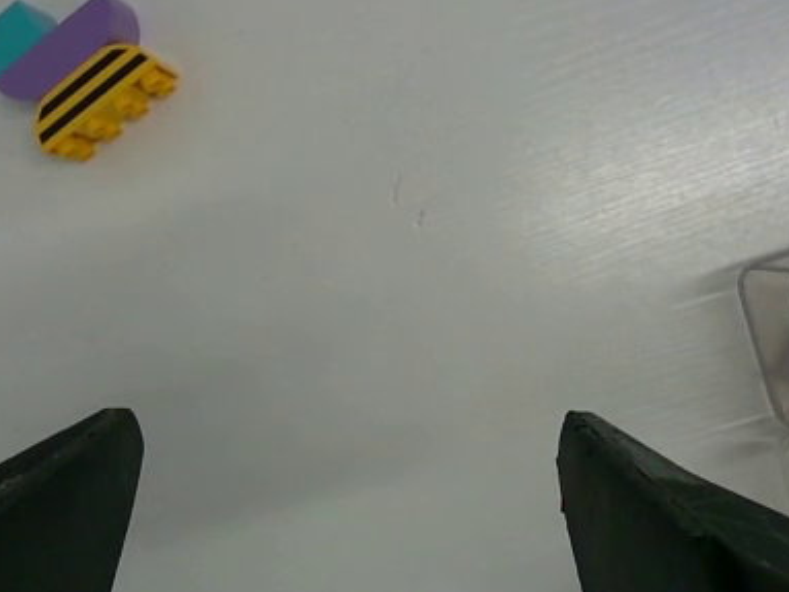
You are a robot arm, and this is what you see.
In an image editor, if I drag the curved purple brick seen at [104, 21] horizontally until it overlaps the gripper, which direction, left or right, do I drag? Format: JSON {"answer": "right"}
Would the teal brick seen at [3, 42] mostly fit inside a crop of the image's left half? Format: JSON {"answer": "yes"}
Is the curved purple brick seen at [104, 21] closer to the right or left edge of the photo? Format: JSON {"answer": "left"}
